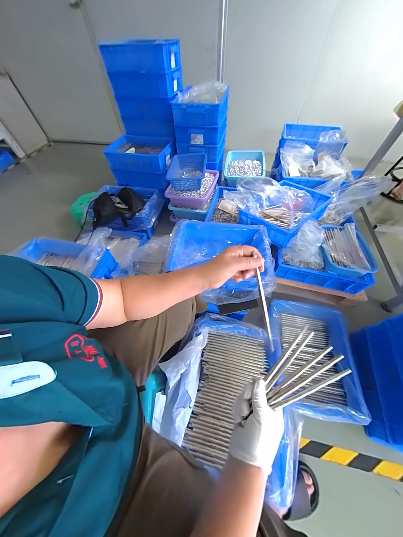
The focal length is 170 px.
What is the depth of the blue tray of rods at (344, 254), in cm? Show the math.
Opposite edges: (322, 258), (374, 258)
Physical size ≈ 24.4 cm
Size in pixels = 374 - 322 = 52 px
Depth = focal length × physical size / size in pixels = 170 × 24.4 / 52 = 79.8 cm
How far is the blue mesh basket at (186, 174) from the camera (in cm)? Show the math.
Opposite edges: (167, 171), (205, 171)
Physical size ≈ 24.6 cm
Size in pixels = 205 - 167 = 38 px
Depth = focal length × physical size / size in pixels = 170 × 24.6 / 38 = 110.1 cm
